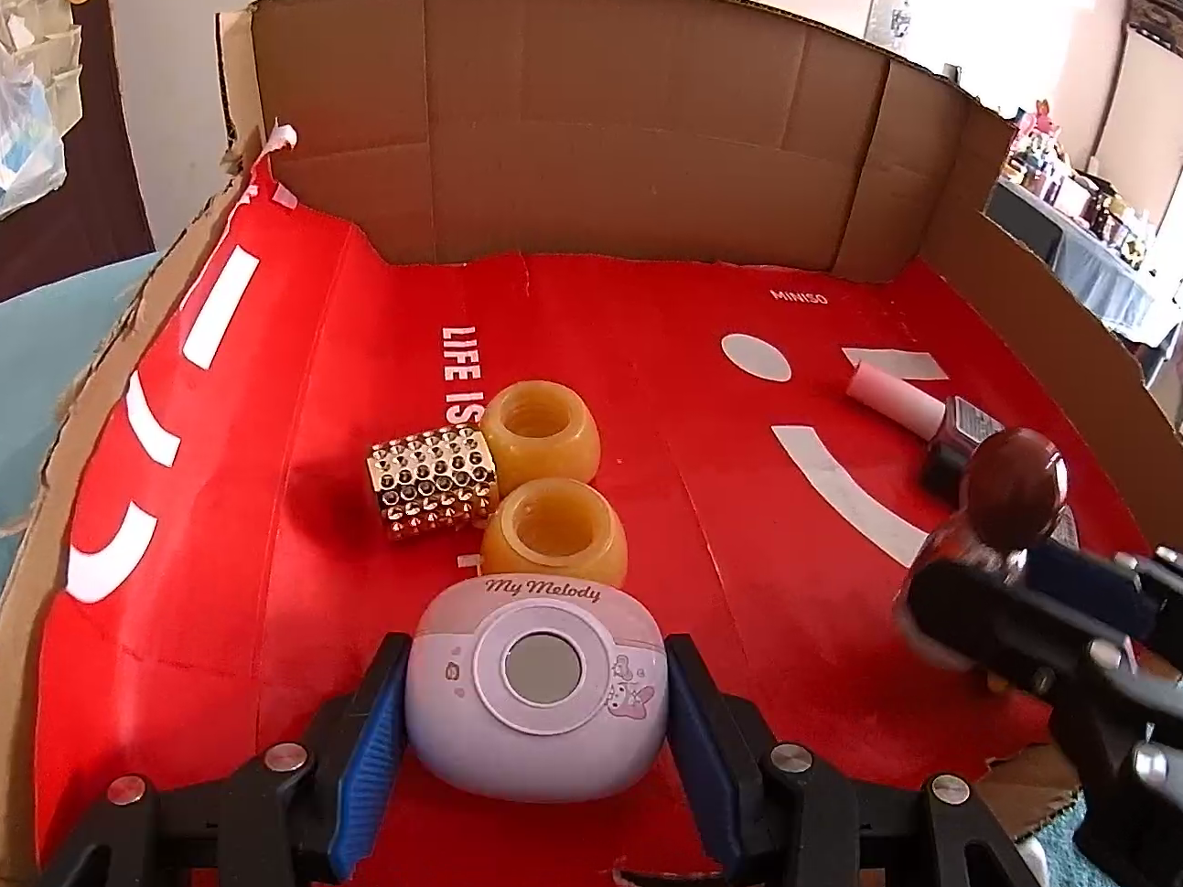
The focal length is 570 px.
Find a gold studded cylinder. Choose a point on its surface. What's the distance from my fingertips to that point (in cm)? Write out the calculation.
Where the fingertips would meet: at (534, 652), depth ≈ 13.1 cm
Gold studded cylinder: at (430, 479), depth ≈ 13.5 cm
Forward = object depth - fingertip depth = 13.5 - 13.1 = 0.4 cm
Right of the fingertips ≈ -2.5 cm
Down from the fingertips ≈ -4.1 cm
Distance = √(forward² + right² + down²) = √(0.4² + (-2.5)² + (-4.1)²) = 4.8 cm
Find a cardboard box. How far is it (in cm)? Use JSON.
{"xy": [466, 112], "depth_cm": 18.8}
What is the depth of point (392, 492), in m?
0.13
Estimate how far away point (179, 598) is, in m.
0.10
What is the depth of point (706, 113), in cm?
19.6
